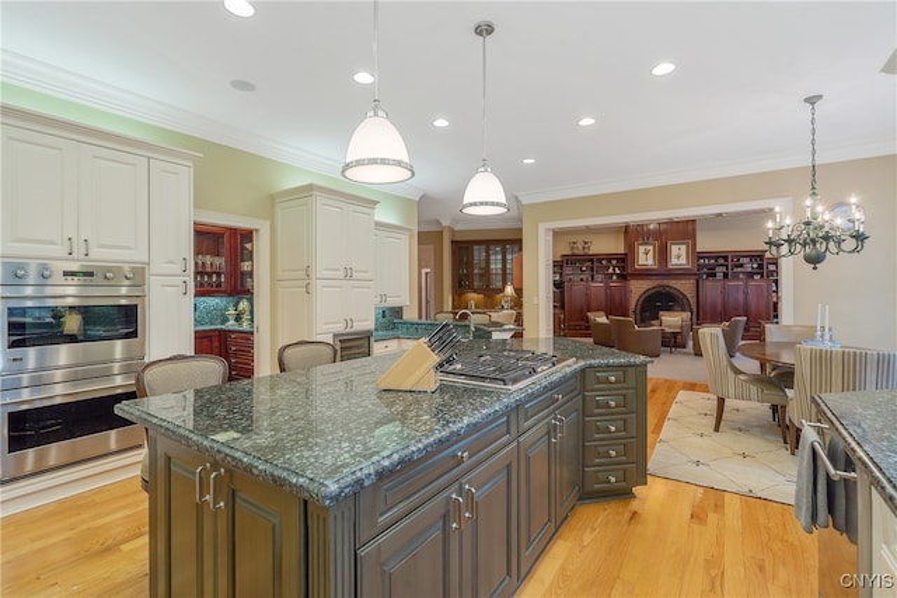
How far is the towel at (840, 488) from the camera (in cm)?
128.5
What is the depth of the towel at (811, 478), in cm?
129.0
